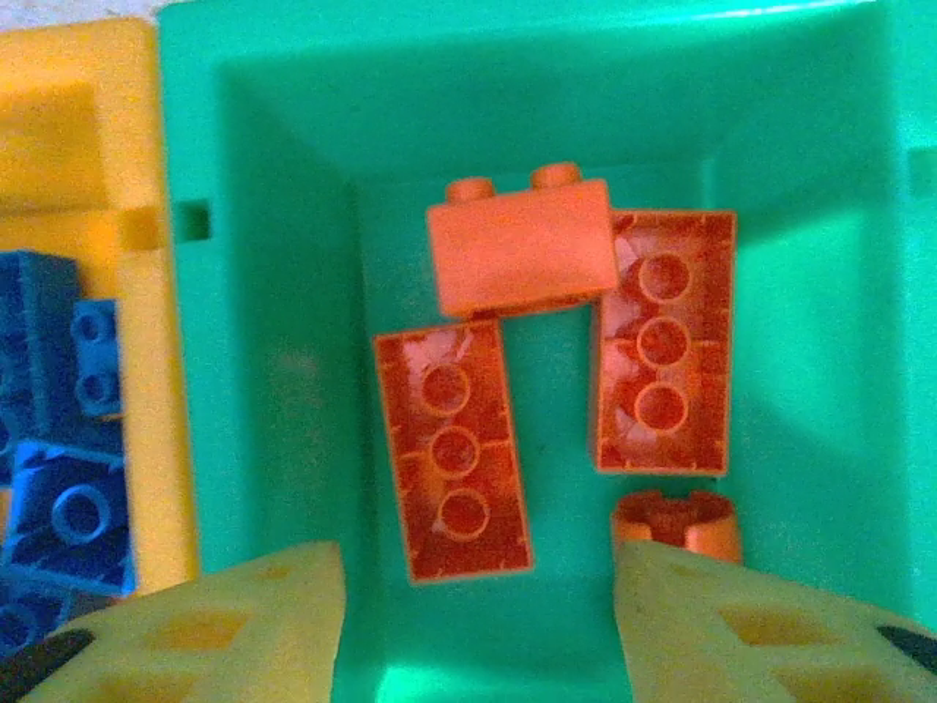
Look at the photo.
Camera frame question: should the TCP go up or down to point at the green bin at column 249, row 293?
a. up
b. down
a
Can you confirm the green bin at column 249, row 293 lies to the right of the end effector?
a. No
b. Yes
a
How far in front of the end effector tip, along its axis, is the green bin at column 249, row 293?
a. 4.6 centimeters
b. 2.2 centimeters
b
